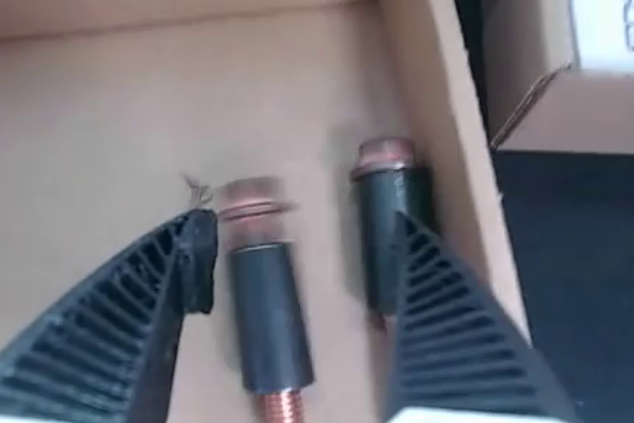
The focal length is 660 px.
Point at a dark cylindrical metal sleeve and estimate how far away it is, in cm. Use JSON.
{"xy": [268, 314], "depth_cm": 17.1}
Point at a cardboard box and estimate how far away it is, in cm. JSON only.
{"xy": [22, 95], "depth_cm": 20.7}
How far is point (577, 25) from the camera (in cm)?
15.0
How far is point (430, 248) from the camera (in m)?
0.119
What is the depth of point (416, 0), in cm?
18.2
